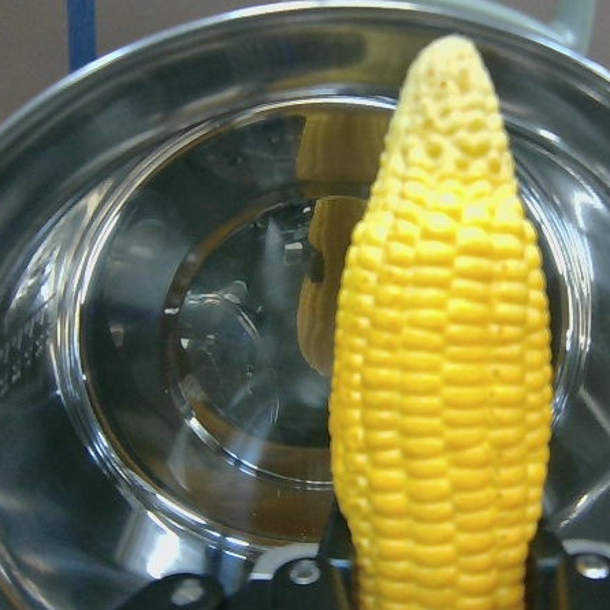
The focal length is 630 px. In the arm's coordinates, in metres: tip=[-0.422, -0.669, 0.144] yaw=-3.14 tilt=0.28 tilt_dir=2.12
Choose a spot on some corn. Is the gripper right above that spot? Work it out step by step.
Corn: at (439, 405)
Spot straight below the gripper: (360, 310)
Error right in the picture ≈ -0.006 m, ignoring height (the point only appears right of the landing spot because of the viewpoint)
Error up in the picture ≈ 0.051 m, ignoring height (the point only appears below the landing spot because of the viewpoint)
Picture right, in the arm's axes = (cos(yaw), sin(yaw)) = (cos(-3.14), sin(-3.14)) = (-1.000, -0.002)
Picture up, in the arm's axes = (-sin(yaw), cos(yaw)) = (0.002, -1.000)
Move = error right × picture right + error up × picture up = -0.006 × (-1.000, -0.002) + 0.051 × (0.002, -1.000) = (0.006, -0.051) m
Goal = tip + move = (-0.422, -0.669) + (0.006, -0.051) = (-0.416, -0.720) m
Length of the move = √(0.006² + (-0.051)²) = 0.051 m
Lined up (within 0.02 m)? 0.051 ≥ 0.02, so no
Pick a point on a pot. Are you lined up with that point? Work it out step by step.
Pot: at (133, 401)
Spot straight below the gripper: (360, 310)
Error right in the picture ≈ -0.095 m
Error up in the picture ≈ -0.018 m
Picture right, in the arm's axes = (cos(yaw), sin(yaw)) = (cos(-3.14), sin(-3.14)) = (-1.000, -0.002)
Picture up, in the arm's axes = (-sin(yaw), cos(yaw)) = (0.002, -1.000)
Move = error right × picture right + error up × picture up = -0.095 × (-1.000, -0.002) + (-0.018) × (0.002, -1.000) = (0.095, 0.018) m
Goal = tip + move = (-0.422, -0.669) + (0.095, 0.018) = (-0.327, -0.651) m
Length of the move = √(0.095² + 0.018²) = 0.097 m
Lined up (within 0.02 m)? 0.097 ≥ 0.02, so no
